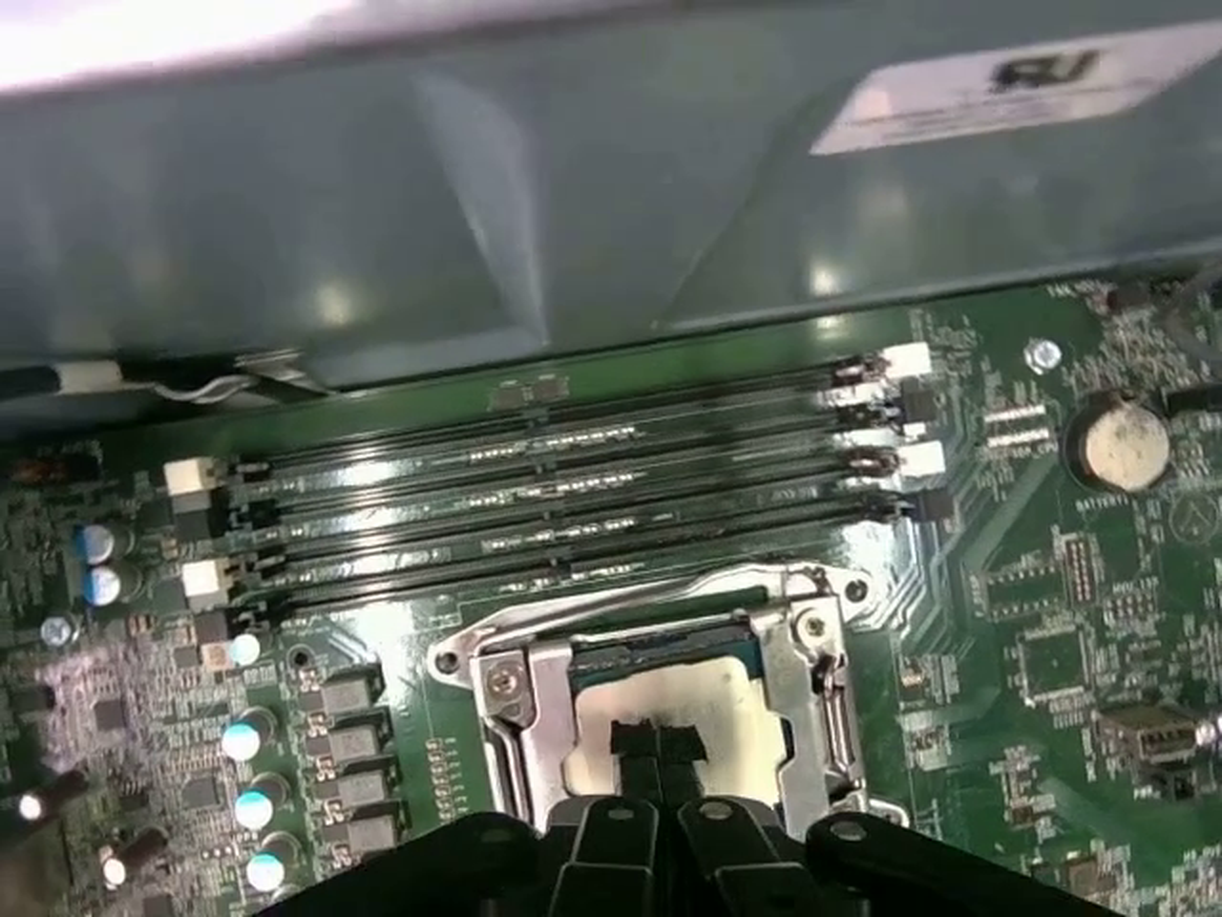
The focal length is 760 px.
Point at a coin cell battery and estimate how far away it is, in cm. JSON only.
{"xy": [1116, 438], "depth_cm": 17.2}
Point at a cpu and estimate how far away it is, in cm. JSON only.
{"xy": [699, 707], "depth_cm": 16.8}
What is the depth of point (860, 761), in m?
0.172
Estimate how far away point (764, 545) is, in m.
0.173
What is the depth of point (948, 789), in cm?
17.9
